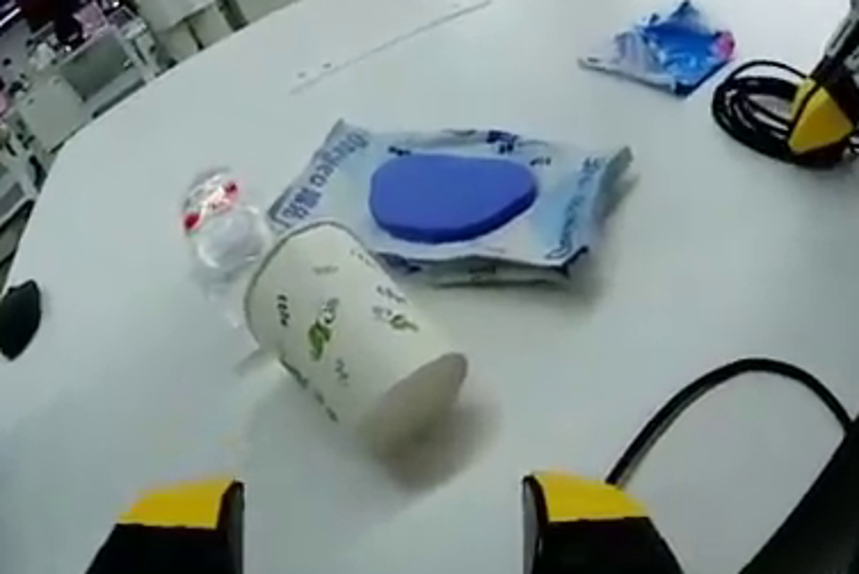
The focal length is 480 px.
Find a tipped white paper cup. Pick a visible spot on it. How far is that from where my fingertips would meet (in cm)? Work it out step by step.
Where the fingertips would meet: pixel (373, 456), depth ≈ 12.4 cm
Tipped white paper cup: pixel (350, 339), depth ≈ 17.2 cm
Ahead = object depth − fingertip depth = 17.2 − 12.4 = 4.8 cm
Right of the fingertips ≈ -0.9 cm
Down from the fingertips ≈ -2.6 cm
Straight-line distance = √(ahead² + right² + down²) = √(4.8² + (-0.9)² + (-2.6)²) = 5.5 cm
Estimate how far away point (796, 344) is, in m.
0.16
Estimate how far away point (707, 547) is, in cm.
12.3
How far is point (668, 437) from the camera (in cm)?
15.8
